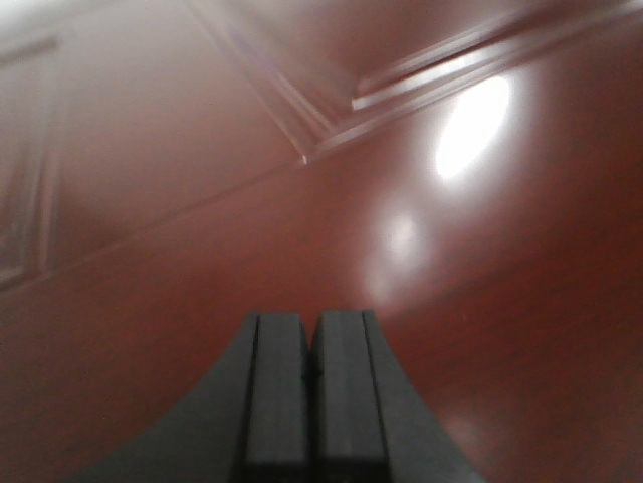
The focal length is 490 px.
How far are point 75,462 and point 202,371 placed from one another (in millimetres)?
57

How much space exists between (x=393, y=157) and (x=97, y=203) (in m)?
0.178

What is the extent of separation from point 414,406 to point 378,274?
0.486ft

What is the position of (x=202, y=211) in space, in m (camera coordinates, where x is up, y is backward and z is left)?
(0.004, -0.277, 0.061)

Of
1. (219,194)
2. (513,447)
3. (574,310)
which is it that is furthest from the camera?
(219,194)

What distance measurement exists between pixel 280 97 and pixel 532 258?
197 mm

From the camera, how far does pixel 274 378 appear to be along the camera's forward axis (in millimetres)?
82

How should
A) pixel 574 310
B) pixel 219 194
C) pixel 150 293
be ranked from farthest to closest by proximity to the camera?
pixel 219 194
pixel 150 293
pixel 574 310

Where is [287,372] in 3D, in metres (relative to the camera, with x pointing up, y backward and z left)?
(-0.026, -0.084, 0.004)

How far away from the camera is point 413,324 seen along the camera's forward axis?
0.669 ft

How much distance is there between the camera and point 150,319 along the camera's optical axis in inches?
9.11

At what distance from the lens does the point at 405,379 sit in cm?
8.4

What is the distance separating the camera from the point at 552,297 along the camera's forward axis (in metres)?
0.205

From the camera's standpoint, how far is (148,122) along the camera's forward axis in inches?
14.17

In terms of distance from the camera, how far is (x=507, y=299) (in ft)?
0.679

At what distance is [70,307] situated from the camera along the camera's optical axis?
0.810 ft

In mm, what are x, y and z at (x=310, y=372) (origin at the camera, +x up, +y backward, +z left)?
(-28, -90, 0)

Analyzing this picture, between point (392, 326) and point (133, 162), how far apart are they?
210mm

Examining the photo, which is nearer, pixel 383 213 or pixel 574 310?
pixel 574 310

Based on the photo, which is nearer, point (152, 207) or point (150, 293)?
point (150, 293)

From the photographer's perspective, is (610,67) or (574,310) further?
(610,67)

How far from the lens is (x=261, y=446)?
0.069 metres

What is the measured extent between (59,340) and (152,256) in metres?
0.058
